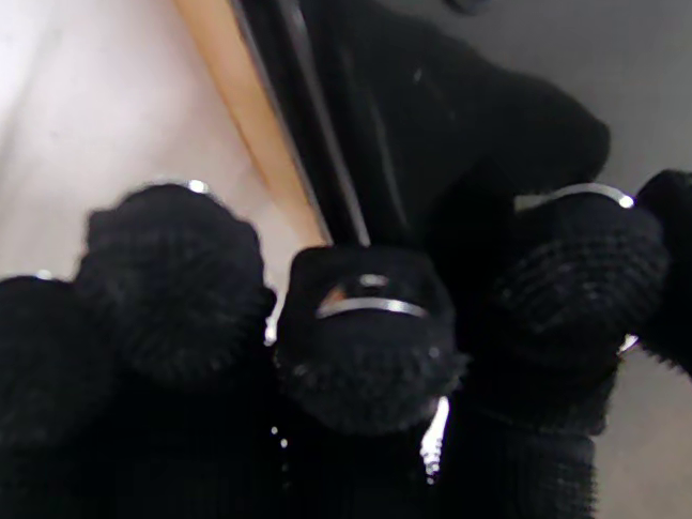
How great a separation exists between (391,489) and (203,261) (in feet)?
0.12

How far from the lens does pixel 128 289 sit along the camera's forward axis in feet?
0.21

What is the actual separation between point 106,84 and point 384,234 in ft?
0.23

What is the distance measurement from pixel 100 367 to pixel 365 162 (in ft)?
0.14

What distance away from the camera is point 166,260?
0.06 meters

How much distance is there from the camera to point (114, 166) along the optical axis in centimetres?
13.0

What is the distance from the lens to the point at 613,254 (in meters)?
0.07

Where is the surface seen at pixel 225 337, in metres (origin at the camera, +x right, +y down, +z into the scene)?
(-0.014, 0.009, 0.068)

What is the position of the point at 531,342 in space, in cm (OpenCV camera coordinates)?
(2.5, 1.1, 8.0)

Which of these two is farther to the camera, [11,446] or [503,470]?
[503,470]

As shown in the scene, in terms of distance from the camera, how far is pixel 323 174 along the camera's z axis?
83mm

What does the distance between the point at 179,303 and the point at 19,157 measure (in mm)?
77

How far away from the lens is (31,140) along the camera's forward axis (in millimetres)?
116

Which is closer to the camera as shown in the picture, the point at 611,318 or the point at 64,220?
the point at 611,318

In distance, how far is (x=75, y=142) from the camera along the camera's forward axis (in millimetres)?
122

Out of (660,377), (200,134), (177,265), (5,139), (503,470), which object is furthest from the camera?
(660,377)

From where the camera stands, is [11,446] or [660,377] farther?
[660,377]

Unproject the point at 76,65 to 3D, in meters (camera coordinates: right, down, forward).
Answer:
(-0.053, -0.038, 0.112)

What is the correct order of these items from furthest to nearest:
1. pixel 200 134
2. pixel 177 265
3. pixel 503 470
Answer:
1. pixel 200 134
2. pixel 503 470
3. pixel 177 265

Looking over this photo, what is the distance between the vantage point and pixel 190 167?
0.458 feet

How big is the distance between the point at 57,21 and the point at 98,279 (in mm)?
68

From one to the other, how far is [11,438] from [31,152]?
0.247 feet

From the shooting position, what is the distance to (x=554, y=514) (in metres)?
0.08
